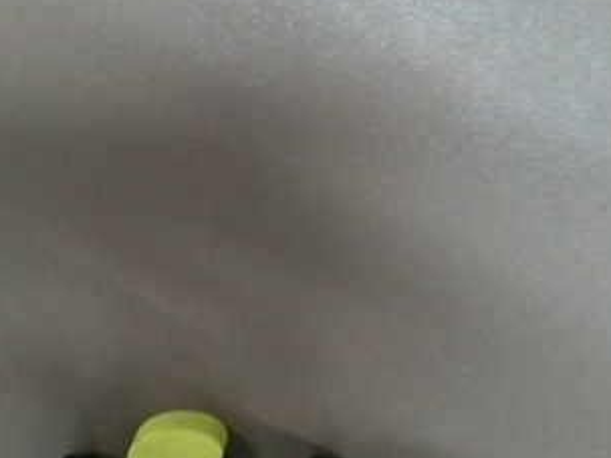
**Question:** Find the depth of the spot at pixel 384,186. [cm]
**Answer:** Approximately 14.4cm.

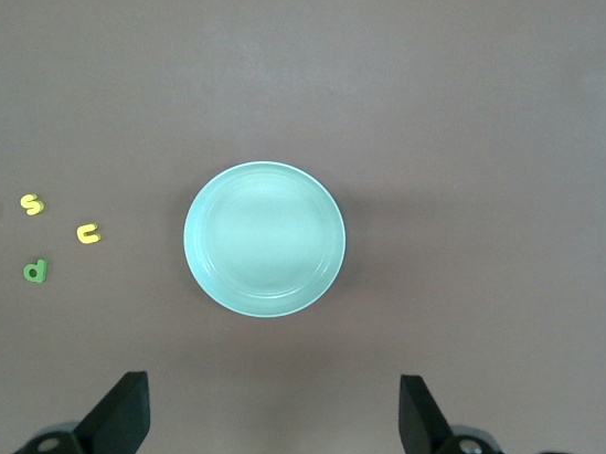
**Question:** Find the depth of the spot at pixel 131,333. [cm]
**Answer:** Approximately 57.7cm.

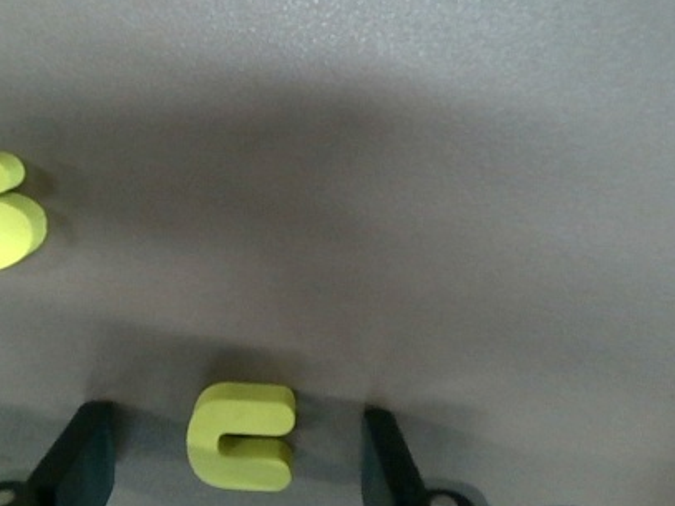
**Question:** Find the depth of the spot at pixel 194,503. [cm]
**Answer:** Approximately 16.0cm.

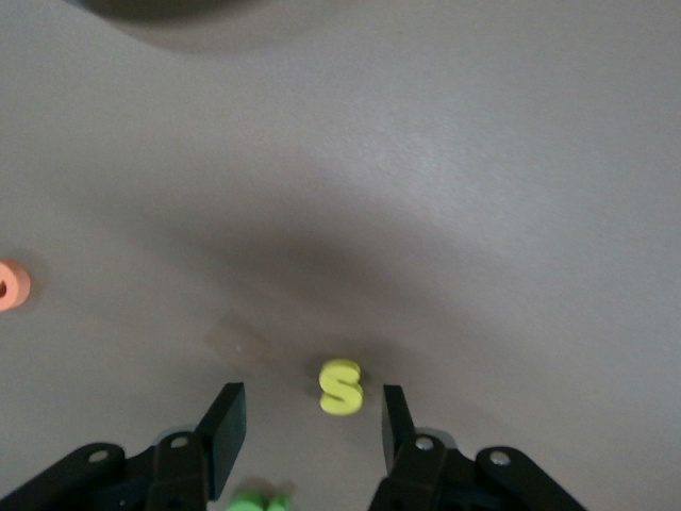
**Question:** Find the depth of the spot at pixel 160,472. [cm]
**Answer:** Approximately 10.3cm.

